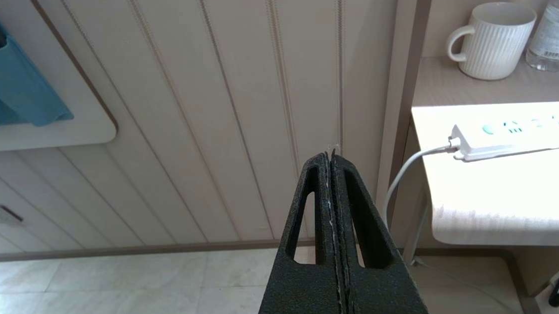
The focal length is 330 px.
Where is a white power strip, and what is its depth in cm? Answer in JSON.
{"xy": [512, 136], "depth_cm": 41.1}
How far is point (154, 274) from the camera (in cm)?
114.9
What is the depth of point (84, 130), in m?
0.77
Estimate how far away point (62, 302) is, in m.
1.15
